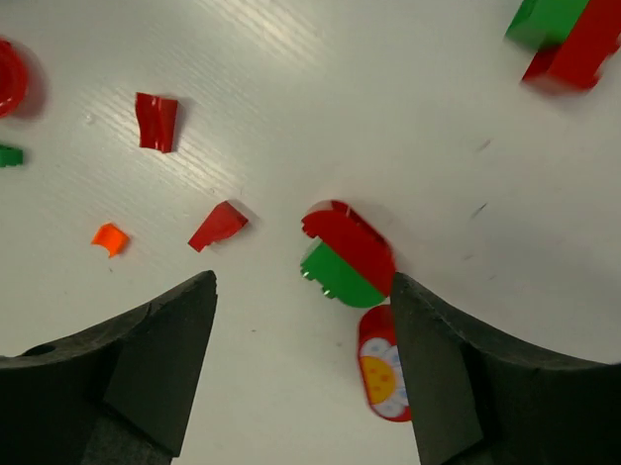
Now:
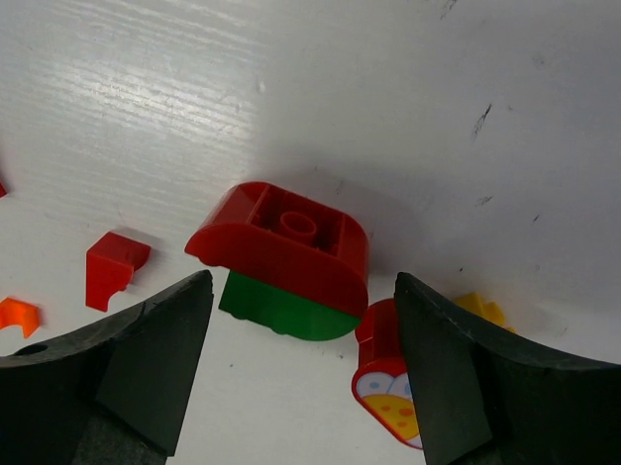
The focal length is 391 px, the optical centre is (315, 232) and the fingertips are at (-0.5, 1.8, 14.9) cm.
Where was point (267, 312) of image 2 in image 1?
[330, 277]
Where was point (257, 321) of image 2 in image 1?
[321, 281]
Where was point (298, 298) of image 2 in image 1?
[354, 272]
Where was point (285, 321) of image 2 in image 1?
[338, 287]
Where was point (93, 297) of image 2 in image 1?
[197, 239]
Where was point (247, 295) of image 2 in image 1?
[323, 262]
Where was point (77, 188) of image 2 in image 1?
[222, 167]
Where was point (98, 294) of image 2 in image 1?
[203, 238]
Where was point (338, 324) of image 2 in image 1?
[371, 297]
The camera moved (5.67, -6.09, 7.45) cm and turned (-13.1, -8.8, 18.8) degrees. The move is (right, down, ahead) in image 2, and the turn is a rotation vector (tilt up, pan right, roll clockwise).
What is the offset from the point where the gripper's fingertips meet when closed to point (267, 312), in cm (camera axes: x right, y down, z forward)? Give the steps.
Same point in image 1: (330, 277)
Lens distortion: small
Corrected for the turn = (330, 277) rotated by (13.1, 8.8, -18.8) degrees = (390, 171)
Parallax in y = 171 - 312 = -141 px
Pixels from centre = 171 - 232 = -61 px
Depth = (focal length · move down - pixels from centre · move ahead) / parallax = (391 · (-6.09) - (-61) · 7.45) / (-141) = (-2381.19 - (-454.45)) / (-141) = -1926.74 / (-141) = 13.7 cm
Right of the camera = (x - centre x) · depth / focal length = (267 - 315) · 13.7 / 391 = -1.7 cm
Down from the camera = (y - centre y) · depth / focal length = (312 - 232) · 13.7 / 391 = 2.8 cm
Offset = (right, down, depth) - fingertips = (-1.7, 2.8, 13.7) - (-0.5, 1.8, 14.9) = (-1.2, 1.0, -1.2) cm
Is that point where the fingertips would close? yes
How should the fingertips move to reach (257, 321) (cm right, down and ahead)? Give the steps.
Same point in image 1: (321, 281)
Lens distortion: small
Corrected for the turn = (321, 281) rotated by (13.1, 8.8, -18.8) degrees = (382, 178)
Parallax in y = 178 - 321 = -143 px
Pixels from centre = 178 - 232 = -54 px
Depth = (focal length · move down - pixels from centre · move ahead) / parallax = (391 · (-6.09) - (-54) · 7.45) / (-143) = (-2381.19 - (-402.3)) / (-143) = -1978.89 / (-143) = 13.8 cm
Right of the camera = (x - centre x) · depth / focal length = (257 - 315) · 13.8 / 391 = -2.0 cm
Down from the camera = (y - centre y) · depth / focal length = (321 - 232) · 13.8 / 391 = 3.1 cm
Offset = (right, down, depth) - fingertips = (-2.0, 3.1, 13.8) - (-0.5, 1.8, 14.9) = (-1.5, 1.3, -1.1) cm
Is that point where the fingertips would close? yes
